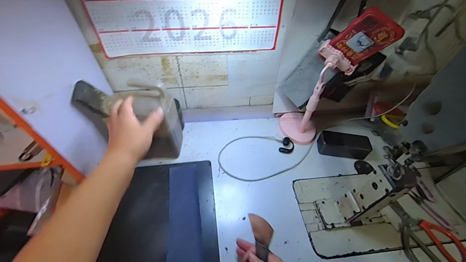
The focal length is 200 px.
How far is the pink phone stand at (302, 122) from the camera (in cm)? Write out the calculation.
Edges: (341, 52), (290, 138)
Physical span ≈ 27.4 cm
Span in the image = sqrt((341 - 290)^2 + (138 - 52)^2) = 100 px
Distance = focal length * physical span / span in the image = 200 * 27.4 / 100 = 54.8 cm
